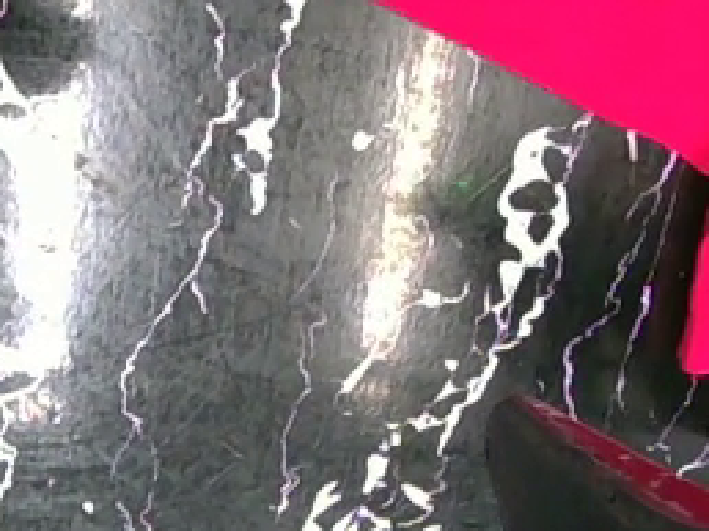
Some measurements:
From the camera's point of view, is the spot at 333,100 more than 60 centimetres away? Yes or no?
No
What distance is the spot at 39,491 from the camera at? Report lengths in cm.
Around 30.0 centimetres.
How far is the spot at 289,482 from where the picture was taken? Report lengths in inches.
It's roughly 13.2 inches from the lens.
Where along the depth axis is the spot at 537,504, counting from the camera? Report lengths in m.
Around 0.137 metres.
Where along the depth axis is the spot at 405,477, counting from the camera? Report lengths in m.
Close to 0.355 metres.
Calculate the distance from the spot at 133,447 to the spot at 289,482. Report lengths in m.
Somewhere around 0.055 metres.
